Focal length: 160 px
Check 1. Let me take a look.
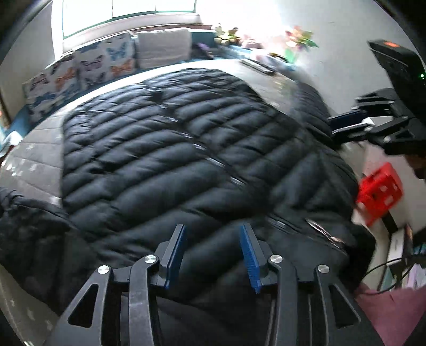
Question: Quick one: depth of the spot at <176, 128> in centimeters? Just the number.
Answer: 26.5

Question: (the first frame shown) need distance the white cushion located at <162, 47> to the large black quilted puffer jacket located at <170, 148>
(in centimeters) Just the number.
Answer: 197.2

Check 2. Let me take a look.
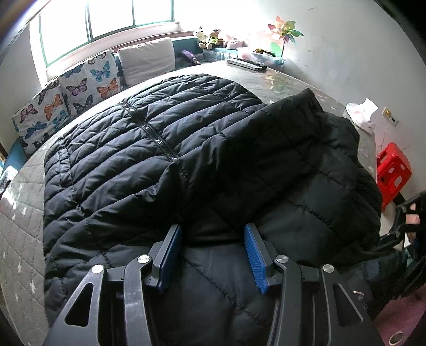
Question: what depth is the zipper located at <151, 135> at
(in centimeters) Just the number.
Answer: 24.1

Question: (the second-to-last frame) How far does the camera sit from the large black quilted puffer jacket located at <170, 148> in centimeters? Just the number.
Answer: 22.9

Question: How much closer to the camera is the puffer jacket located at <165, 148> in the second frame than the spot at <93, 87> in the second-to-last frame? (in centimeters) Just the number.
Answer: 99.4

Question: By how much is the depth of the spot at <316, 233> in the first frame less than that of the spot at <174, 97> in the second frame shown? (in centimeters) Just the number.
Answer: 12.9

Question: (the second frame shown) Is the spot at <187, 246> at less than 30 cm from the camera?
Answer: yes

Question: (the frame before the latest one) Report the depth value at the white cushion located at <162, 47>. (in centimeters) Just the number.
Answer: 137.5

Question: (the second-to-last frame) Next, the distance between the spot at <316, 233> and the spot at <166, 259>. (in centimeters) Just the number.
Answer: 18.2

